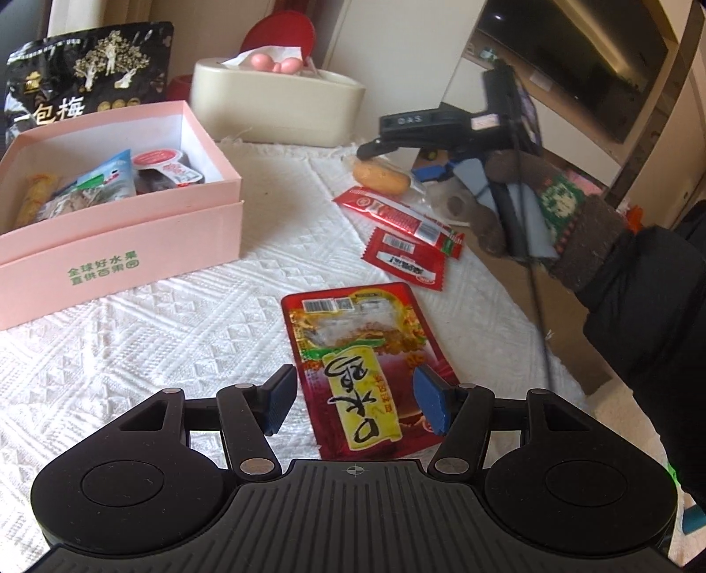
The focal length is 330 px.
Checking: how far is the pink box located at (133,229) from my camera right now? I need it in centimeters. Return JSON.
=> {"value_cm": 15.7}
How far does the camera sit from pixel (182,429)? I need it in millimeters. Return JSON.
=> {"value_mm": 70}
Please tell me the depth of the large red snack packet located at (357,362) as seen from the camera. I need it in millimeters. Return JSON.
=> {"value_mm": 191}
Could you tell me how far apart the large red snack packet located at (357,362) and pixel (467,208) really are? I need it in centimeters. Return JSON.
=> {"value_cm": 17.6}
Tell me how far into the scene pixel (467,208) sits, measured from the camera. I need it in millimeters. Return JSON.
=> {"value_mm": 278}
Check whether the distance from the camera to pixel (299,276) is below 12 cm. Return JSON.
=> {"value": false}
